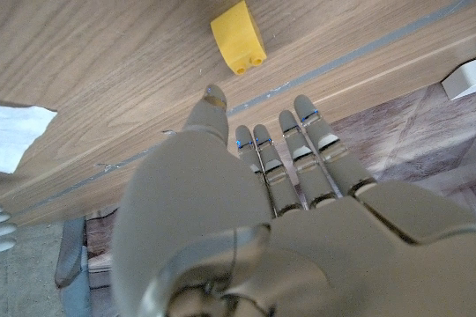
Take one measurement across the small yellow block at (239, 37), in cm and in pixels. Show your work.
True size ~ 3.2 cm
Edge pixels: (219, 48), (257, 29)
Size in pixels = sqrt((257 - 219)**2 + (48 - 29)**2) = 42 px
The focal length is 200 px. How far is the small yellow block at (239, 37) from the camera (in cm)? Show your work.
Depth = focal length * true size / size in pixels = 200 * 3.2 / 42 = 15.2 cm
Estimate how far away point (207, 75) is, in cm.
21.8
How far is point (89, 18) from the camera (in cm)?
13.4
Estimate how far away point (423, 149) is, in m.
0.424
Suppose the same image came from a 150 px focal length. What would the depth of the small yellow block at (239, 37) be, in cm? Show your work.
Depth = focal length * true size / size in pixels = 150 * 3.2 / 42 = 11.4 cm
